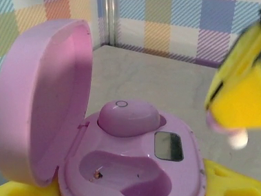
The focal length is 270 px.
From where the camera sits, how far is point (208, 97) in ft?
0.540

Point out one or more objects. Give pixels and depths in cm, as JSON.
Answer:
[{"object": "case", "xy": [131, 186], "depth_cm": 7.2}]

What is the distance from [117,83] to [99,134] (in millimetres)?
550

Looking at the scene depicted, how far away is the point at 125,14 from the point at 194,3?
0.755ft

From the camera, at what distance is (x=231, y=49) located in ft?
0.613

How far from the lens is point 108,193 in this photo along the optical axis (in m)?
0.063

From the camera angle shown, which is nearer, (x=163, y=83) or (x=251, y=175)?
(x=251, y=175)

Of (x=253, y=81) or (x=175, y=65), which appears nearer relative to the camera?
(x=253, y=81)

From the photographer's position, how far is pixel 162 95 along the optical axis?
0.586 m

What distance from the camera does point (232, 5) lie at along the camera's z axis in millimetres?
686

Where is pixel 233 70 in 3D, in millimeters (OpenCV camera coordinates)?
(60, -16, 155)

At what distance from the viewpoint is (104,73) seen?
0.684 m

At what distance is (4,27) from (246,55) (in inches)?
21.74

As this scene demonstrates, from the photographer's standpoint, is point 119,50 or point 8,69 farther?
point 119,50

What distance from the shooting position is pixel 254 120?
0.132 m

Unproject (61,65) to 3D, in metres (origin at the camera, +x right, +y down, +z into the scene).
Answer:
(-0.022, -0.010, 0.086)

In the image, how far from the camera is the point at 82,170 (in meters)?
0.072
